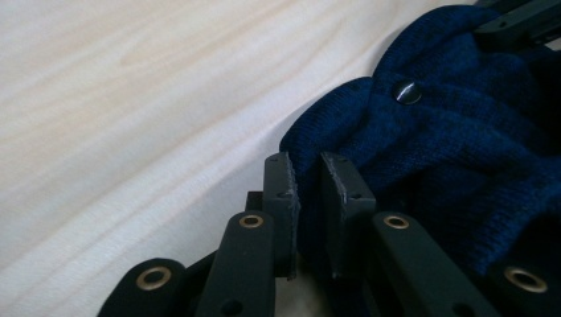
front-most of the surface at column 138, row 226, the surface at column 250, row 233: surface at column 250, row 233
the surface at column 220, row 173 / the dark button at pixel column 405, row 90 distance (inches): 3.2
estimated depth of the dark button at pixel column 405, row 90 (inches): 4.5
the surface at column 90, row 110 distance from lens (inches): 4.8
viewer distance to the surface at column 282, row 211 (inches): 3.0
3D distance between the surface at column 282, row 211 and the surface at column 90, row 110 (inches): 4.0
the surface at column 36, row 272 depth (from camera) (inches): 3.8
